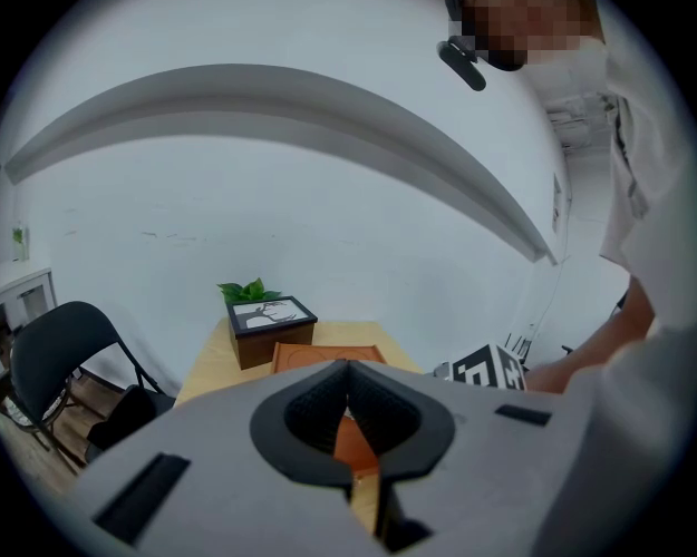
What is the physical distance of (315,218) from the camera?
1.746ft

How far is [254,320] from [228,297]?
231mm

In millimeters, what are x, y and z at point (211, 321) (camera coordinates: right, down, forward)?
(-514, 162, 519)

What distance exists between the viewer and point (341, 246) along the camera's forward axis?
586mm

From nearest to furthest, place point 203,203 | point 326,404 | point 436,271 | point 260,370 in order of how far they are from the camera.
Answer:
1. point 326,404
2. point 260,370
3. point 203,203
4. point 436,271

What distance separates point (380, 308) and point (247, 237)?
22.85 inches

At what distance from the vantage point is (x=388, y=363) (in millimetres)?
476

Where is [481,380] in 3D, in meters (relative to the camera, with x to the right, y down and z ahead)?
(0.127, 0.098, 0.122)

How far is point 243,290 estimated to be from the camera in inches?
19.39

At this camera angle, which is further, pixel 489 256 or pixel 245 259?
pixel 489 256

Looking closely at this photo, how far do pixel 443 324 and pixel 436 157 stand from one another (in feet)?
2.824

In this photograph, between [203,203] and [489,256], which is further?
[489,256]

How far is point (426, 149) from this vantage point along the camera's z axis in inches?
21.00

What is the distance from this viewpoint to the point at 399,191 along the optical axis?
58.6cm

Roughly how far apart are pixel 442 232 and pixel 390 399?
80.0 centimetres

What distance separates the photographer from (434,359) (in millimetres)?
977

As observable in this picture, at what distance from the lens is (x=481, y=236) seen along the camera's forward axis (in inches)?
31.29

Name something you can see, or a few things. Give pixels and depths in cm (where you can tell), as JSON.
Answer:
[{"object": "black chair", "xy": [57, 349]}, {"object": "green plant", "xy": [253, 291], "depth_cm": 48.6}, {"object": "container", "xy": [352, 438]}]
